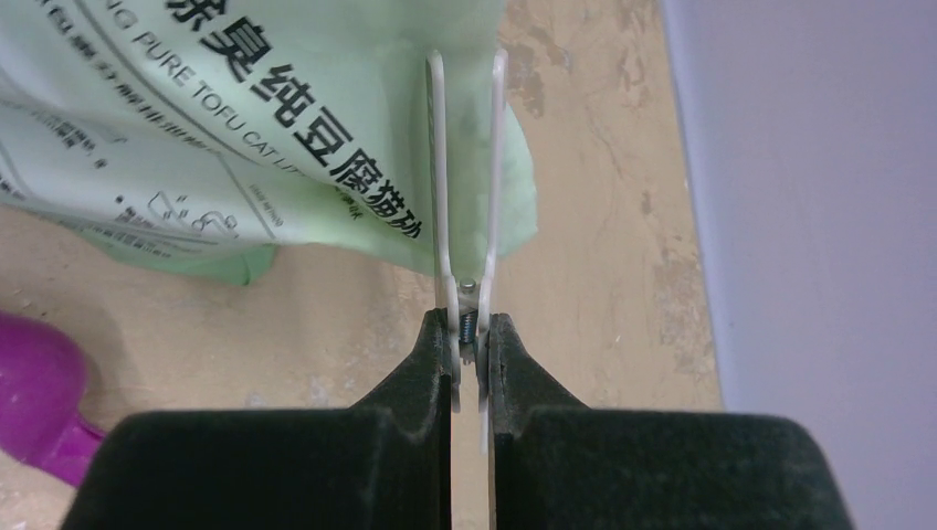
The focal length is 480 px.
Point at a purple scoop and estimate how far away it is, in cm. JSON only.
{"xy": [50, 438], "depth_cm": 21.0}
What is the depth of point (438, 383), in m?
0.089
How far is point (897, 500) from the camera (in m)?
0.464
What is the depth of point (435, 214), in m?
0.134
